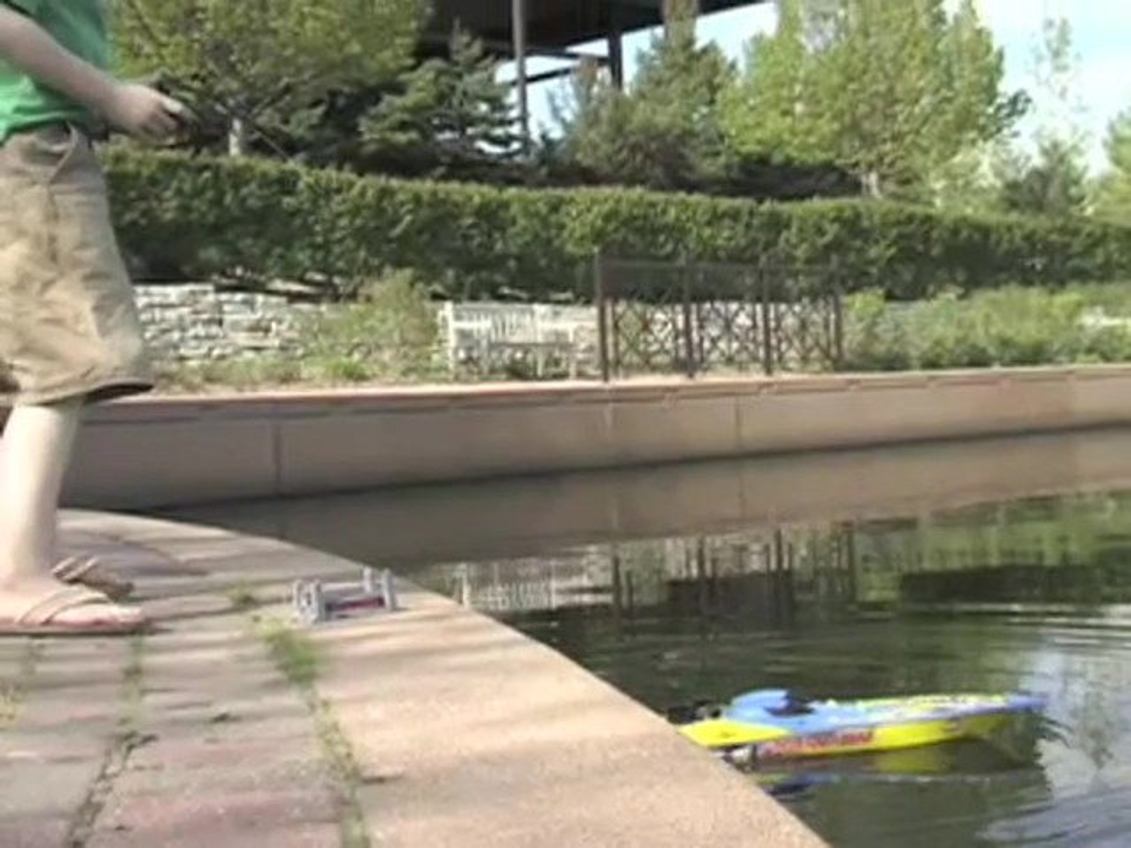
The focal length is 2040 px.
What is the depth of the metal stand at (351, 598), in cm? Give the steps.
Edge pixels: (292, 602), (395, 586)
Actual size: about 23.9 cm
Apparent size = sqrt((395 - 292)^2 + (602 - 586)^2) = 104 px
Depth = focal length * actual size / apparent size = 2040 * 23.9 / 104 = 468.8 cm
